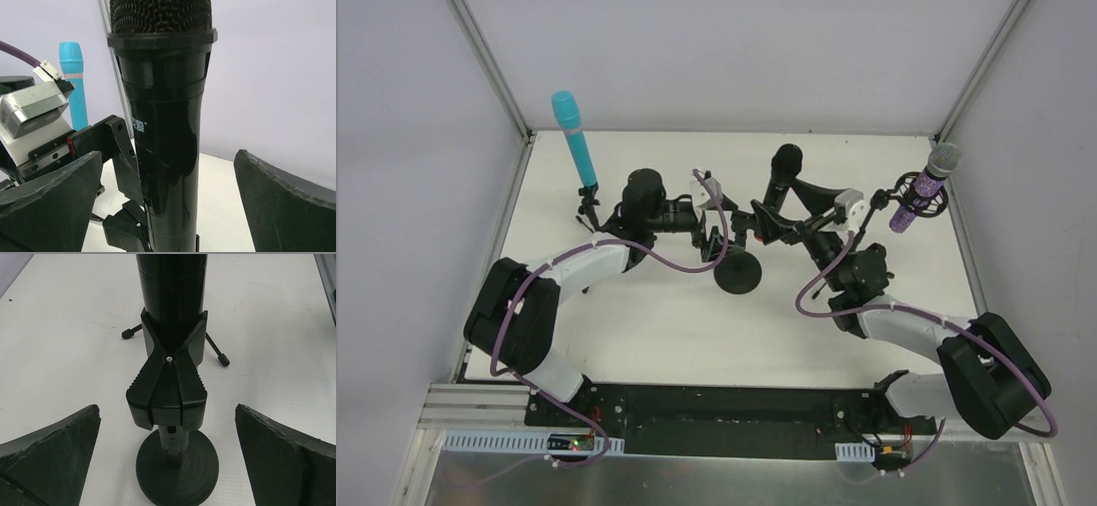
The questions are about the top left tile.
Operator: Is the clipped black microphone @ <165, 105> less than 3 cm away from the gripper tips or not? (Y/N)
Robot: N.
